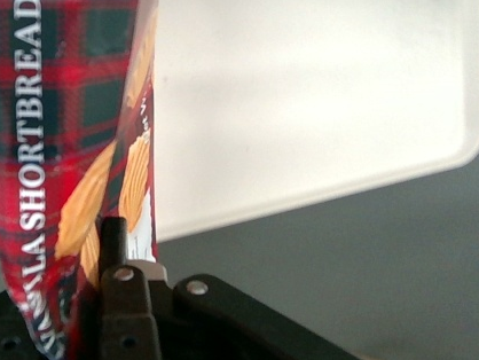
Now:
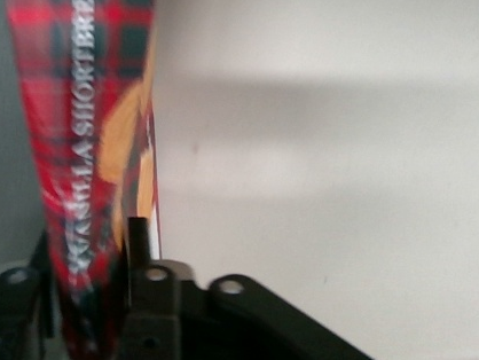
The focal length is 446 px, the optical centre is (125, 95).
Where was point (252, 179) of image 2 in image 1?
[200, 96]
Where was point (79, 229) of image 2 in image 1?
moved
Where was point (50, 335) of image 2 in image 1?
on the gripper
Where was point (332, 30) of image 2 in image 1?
[234, 5]
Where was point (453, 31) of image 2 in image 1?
[300, 0]
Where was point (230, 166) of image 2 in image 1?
[186, 90]
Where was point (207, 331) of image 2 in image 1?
on the gripper
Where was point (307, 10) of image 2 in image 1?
out of view
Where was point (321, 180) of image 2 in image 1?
[238, 93]
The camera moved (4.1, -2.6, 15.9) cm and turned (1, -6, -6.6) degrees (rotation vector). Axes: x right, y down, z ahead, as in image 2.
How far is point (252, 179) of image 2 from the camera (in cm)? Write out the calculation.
Match in image 1: (200, 96)
Lens distortion: small
Corrected for the turn = (200, 96) rotated by (-1, 6, 6.6) degrees = (248, 115)
Parallax in y = 115 - 179 = -64 px
Pixels from centre = 115 - 95 = 20 px
Depth = (focal length · move down - pixels from centre · move ahead) / parallax = (446 · (-2.6) - 20 · 15.9) / (-64) = (-1159.6 - 318) / (-64) = -1477.6 / (-64) = 23.1 cm
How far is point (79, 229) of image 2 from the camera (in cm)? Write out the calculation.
Match in image 1: it moved, so can't triangulate
Depth by eye ≈ 10.5 cm
